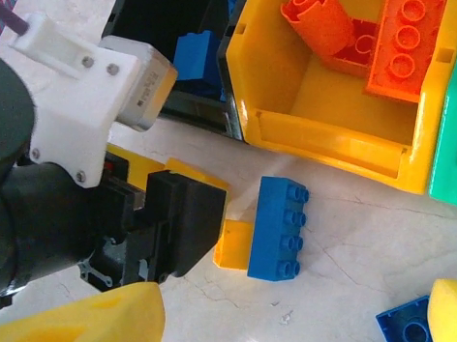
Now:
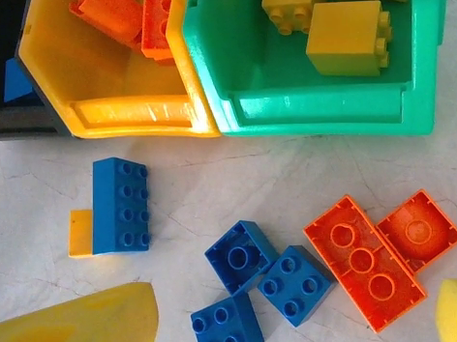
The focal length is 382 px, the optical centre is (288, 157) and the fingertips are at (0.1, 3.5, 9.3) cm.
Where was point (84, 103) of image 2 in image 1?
[272, 115]
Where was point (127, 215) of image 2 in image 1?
[290, 244]
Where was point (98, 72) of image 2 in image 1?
[283, 79]
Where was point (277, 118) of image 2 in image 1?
out of view
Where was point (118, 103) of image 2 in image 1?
[314, 128]
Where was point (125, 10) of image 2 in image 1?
[336, 22]
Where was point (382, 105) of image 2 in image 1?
out of view
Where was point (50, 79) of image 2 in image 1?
[247, 84]
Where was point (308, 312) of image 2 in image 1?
out of view
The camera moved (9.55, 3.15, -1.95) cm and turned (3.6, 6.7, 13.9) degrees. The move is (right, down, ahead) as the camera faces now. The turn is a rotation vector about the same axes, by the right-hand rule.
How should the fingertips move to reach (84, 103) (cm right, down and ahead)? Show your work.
Match in image 1: (272, 115)
Lens distortion: small
Corrected for the turn = (272, 115) rotated by (-3.6, -6.7, -13.9) degrees = (221, 149)
Disparity in x = 221 - 84 = 137 px
Pixels from centre = 221 - 288 = -67 px
Depth = (focal length · move right - pixels from centre · move ahead) / disparity = (382 · 9.55 - (-67) · (-1.95)) / 137 = (3648.1 - 130.65) / 137 = 3517.45 / 137 = 25.7 cm
Right of the camera ≈ -13.9 cm
Down from the camera ≈ -3.7 cm
Offset = (right, down, depth) - fingertips = (-13.9, -3.7, 25.7) - (0.1, 3.5, 9.3) = (-14.0, -7.2, 16.4) cm
Between the fingers? no
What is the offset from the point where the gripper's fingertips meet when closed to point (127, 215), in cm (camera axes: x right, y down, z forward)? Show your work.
Match in image 1: (290, 244)
Lens distortion: small
Corrected for the turn = (290, 244) rotated by (-3.6, -6.7, -13.9) degrees = (270, 272)
Disparity in x = 270 - 127 = 143 px
Pixels from centre = 270 - 288 = -18 px
Depth = (focal length · move right - pixels from centre · move ahead) / disparity = (382 · 9.55 - (-18) · (-1.95)) / 143 = (3648.1 - 35.1) / 143 = 3613 / 143 = 25.3 cm
Right of the camera = (x - centre x) · depth / focal length = (127 - 288) · 25.3 / 382 = -10.7 cm
Down from the camera = (y - centre y) · depth / focal length = (215 - 157) · 25.3 / 382 = 3.8 cm
Offset = (right, down, depth) - fingertips = (-10.7, 3.8, 25.3) - (0.1, 3.5, 9.3) = (-10.8, 0.3, 16.0) cm
Between the fingers? no
